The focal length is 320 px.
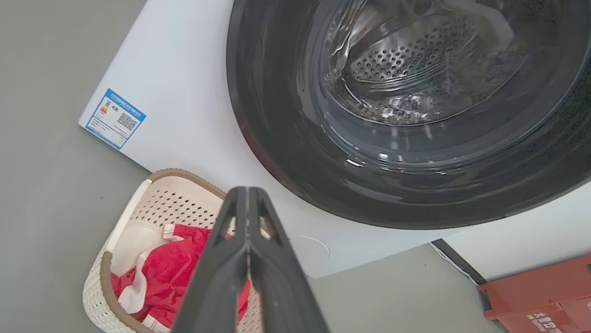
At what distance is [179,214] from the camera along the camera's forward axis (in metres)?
0.544

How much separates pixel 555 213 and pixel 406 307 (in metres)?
0.767

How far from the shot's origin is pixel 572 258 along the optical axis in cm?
156.1

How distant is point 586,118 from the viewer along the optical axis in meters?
0.424

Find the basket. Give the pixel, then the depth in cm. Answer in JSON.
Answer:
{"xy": [108, 314], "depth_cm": 33.9}

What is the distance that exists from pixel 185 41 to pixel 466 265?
173.3 centimetres

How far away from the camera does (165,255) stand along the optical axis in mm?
490

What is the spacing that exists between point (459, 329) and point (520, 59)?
1.251m

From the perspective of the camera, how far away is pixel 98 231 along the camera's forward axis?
1.580 ft

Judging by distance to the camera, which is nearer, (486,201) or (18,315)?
(18,315)

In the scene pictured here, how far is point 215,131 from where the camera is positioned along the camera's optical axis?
1.646ft

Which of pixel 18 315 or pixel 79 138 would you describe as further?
pixel 79 138

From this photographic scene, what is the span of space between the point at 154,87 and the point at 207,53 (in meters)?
0.107

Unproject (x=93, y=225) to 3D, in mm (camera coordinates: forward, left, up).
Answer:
(480, 323, -95)

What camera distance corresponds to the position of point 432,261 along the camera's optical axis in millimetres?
1480

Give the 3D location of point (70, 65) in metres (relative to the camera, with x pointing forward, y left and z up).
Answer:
(0.595, 0.451, 0.204)

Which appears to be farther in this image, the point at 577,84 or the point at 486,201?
the point at 486,201

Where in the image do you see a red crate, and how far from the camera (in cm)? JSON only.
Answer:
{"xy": [563, 301], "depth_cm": 148.5}

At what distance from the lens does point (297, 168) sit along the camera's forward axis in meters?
0.489
